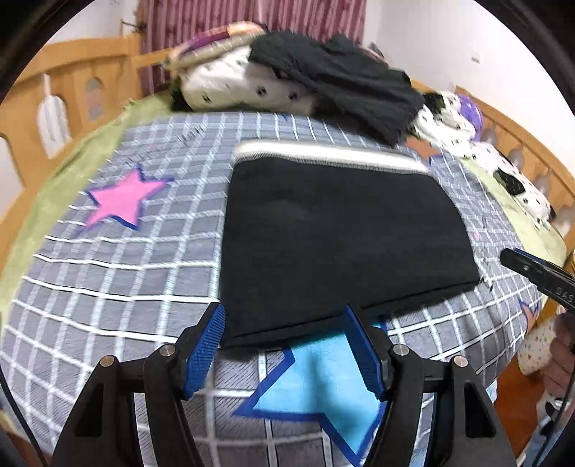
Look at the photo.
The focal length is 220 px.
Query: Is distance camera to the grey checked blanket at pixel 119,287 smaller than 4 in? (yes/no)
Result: No
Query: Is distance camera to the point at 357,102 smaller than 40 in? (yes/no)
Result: Yes
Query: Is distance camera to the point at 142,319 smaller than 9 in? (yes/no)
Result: Yes
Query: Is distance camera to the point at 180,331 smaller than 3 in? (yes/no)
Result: No
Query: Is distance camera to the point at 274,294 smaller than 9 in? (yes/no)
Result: Yes
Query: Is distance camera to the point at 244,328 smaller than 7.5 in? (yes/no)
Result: Yes
